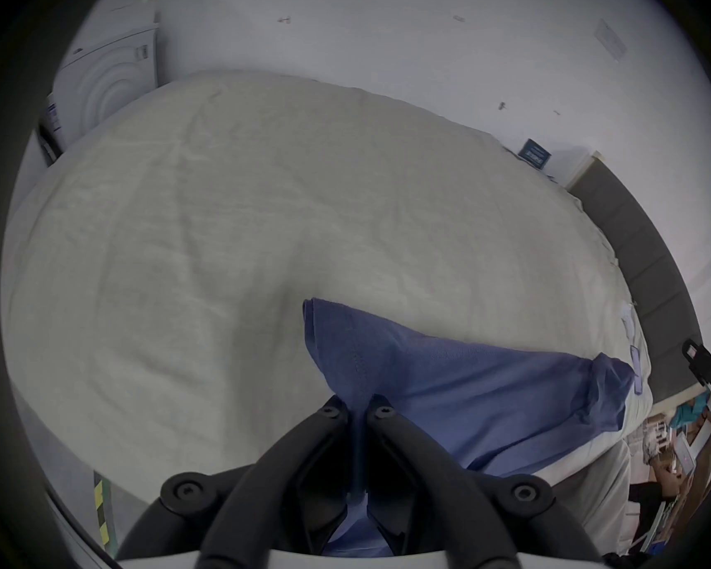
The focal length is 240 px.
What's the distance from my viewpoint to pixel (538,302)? roughly 31.3 cm
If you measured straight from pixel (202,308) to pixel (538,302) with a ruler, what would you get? roughly 46.3 cm
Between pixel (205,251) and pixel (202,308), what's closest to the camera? pixel (202,308)
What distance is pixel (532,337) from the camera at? roughly 27.4 cm
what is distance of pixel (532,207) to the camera roughly 49.6 cm
